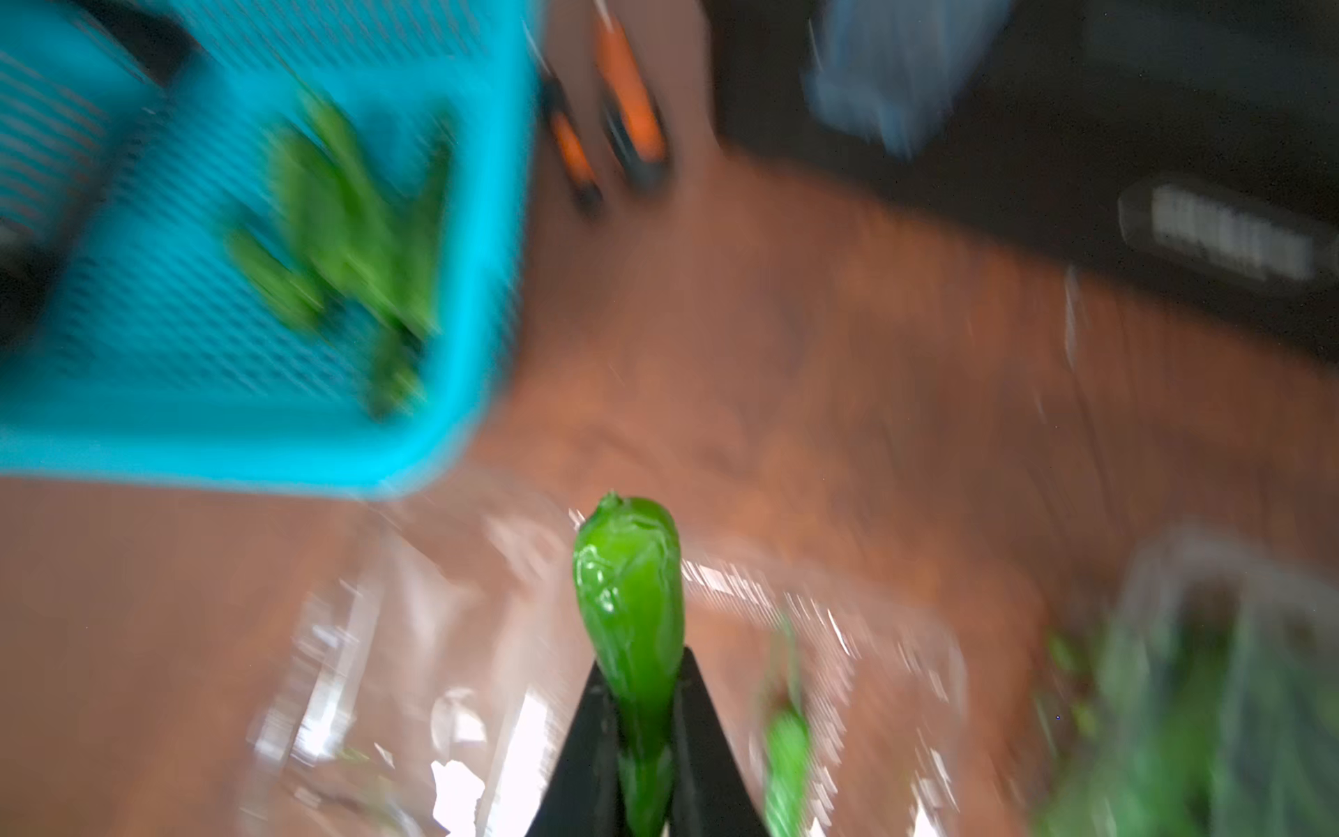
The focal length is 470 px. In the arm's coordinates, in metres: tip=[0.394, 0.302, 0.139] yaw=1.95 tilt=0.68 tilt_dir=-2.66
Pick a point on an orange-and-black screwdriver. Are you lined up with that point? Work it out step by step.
Orange-and-black screwdriver: pixel (634, 126)
Spot straight below the gripper: (656, 682)
Gap right in the image ≈ -0.020 m
Gap up in the image ≈ 0.209 m
Image right, in the arm's axes = (cos(yaw), sin(yaw)) = (cos(1.95), sin(1.95)) = (-0.370, 0.929)
Image up, in the arm's axes = (-sin(yaw), cos(yaw)) = (-0.929, -0.370)
Move = gap right × image right + gap up × image up = -0.020 × (-0.370, 0.929) + 0.209 × (-0.929, -0.370) = (-0.187, -0.096) m
Target = tip + move = (0.394, 0.302) + (-0.187, -0.096) = (0.207, 0.206) m
Distance to move = √((-0.187)² + (-0.096)²) = 0.210 m
Lined up (within 0.02 m)? 0.210 ≥ 0.02, so no
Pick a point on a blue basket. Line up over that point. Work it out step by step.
Blue basket: pixel (160, 385)
Spot straight below the gripper: (656, 682)
Gap right in the image ≈ -0.281 m
Gap up in the image ≈ 0.096 m
Image right, in the arm's axes = (cos(yaw), sin(yaw)) = (cos(1.95), sin(1.95)) = (-0.370, 0.929)
Image up, in the arm's axes = (-sin(yaw), cos(yaw)) = (-0.929, -0.370)
Move = gap right × image right + gap up × image up = -0.281 × (-0.370, 0.929) + 0.096 × (-0.929, -0.370) = (0.015, -0.297) m
Target = tip + move = (0.394, 0.302) + (0.015, -0.297) = (0.409, 0.005) m
Distance to move = √(0.015² + (-0.297)²) = 0.297 m
Lined up before the move (within 0.02 m)? 0.297 ≥ 0.02, so no
